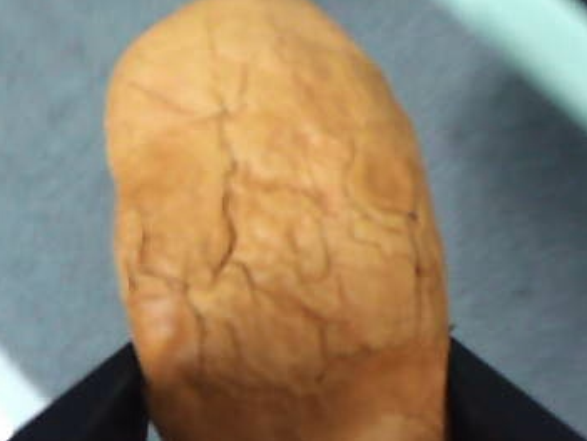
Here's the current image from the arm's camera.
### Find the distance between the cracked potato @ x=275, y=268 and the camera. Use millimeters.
104 mm

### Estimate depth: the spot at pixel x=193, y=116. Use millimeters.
113 mm

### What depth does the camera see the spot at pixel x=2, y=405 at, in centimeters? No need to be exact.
30 cm

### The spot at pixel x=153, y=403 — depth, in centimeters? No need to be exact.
11 cm

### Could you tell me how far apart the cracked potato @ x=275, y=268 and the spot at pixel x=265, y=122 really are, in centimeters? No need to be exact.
2 cm

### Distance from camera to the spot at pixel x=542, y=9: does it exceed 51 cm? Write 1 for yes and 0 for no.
0

